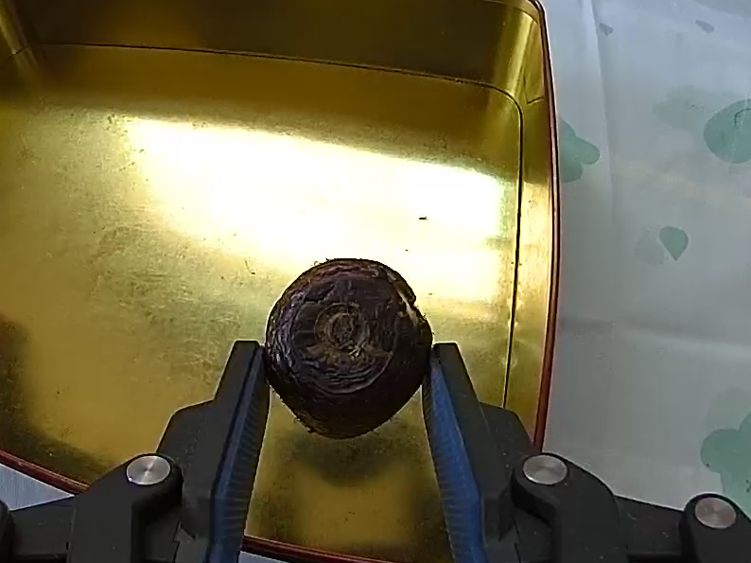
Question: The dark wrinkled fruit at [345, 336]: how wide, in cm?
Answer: 3.4 cm

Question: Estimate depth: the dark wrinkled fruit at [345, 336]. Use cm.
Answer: 11.2 cm

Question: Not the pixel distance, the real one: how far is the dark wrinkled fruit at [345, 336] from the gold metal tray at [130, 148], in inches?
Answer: 5.3 in

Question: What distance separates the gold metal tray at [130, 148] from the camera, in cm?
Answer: 20.9 cm

